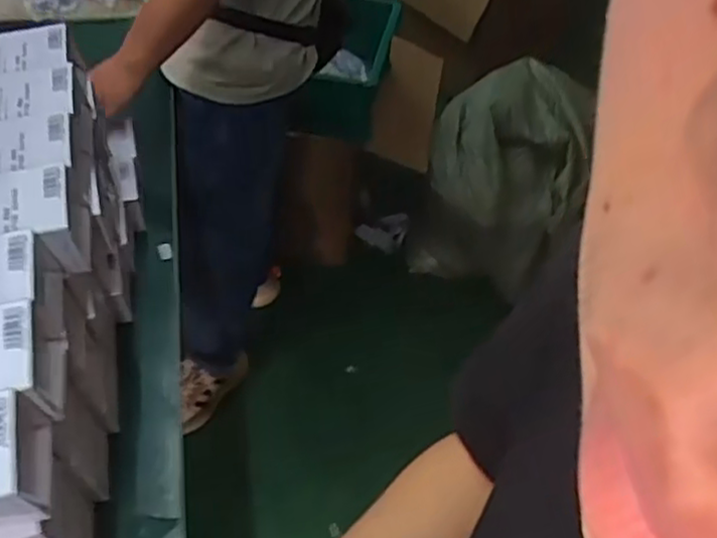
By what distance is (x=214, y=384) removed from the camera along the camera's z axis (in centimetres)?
157.6

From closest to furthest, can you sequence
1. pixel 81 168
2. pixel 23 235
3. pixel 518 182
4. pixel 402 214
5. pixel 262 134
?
1. pixel 23 235
2. pixel 81 168
3. pixel 262 134
4. pixel 518 182
5. pixel 402 214

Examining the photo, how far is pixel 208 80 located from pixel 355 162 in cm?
75.6

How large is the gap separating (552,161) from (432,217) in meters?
0.357

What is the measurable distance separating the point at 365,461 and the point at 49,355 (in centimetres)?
123.5

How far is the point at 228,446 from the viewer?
1.591 meters

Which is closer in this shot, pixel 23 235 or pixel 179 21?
pixel 23 235

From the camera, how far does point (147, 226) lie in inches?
37.05

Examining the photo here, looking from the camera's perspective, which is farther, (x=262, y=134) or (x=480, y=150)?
(x=480, y=150)

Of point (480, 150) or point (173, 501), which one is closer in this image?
point (173, 501)

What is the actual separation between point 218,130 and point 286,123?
16.5cm

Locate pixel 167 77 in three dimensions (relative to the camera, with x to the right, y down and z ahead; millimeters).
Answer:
(-273, -274, 1048)

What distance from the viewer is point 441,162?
5.255 ft

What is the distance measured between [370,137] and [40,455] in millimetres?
1335

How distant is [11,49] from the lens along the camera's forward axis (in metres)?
0.695

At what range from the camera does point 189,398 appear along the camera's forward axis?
1.548 meters

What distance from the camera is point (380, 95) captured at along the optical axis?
1637mm

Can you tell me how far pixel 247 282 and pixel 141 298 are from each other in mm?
924

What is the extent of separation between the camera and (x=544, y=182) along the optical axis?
1.782 m

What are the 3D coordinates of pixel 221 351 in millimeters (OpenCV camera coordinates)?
(-296, 177, 1581)

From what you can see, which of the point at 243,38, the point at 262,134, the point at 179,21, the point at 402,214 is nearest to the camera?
the point at 179,21

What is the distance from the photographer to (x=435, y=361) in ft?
5.886

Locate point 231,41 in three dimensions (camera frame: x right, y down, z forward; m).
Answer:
(-0.179, -0.319, 1.032)
